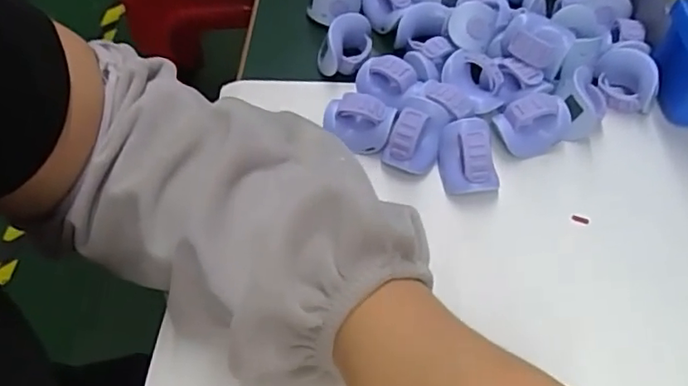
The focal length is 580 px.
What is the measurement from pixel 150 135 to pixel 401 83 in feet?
0.502

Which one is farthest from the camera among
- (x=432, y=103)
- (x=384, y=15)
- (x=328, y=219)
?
(x=384, y=15)

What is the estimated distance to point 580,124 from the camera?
1.109 feet

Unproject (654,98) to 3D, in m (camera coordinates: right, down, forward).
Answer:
(0.185, -0.056, 0.350)

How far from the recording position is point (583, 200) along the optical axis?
1.054 ft

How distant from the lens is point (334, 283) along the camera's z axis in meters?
0.206

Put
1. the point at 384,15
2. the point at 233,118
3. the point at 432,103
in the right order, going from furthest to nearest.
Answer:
1. the point at 384,15
2. the point at 432,103
3. the point at 233,118

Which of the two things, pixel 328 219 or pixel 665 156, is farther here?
pixel 665 156

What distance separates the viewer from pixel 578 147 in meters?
0.340

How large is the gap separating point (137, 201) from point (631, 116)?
0.288m

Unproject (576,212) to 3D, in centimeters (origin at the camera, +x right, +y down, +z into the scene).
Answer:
(12.7, 1.1, 31.8)

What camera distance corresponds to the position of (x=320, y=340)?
0.689 feet

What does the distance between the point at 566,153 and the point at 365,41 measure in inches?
5.79

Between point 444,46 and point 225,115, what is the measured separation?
0.156 meters

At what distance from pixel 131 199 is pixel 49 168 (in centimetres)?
4.1

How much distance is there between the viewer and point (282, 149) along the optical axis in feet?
0.866

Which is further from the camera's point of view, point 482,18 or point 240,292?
point 482,18

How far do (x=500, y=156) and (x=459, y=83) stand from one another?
49mm

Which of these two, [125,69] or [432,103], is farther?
[432,103]

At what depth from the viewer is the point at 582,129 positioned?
1.114ft

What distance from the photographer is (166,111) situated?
0.894 ft

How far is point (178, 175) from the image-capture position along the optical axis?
25.3 cm

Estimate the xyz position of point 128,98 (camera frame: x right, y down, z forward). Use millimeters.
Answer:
(-102, -44, 277)
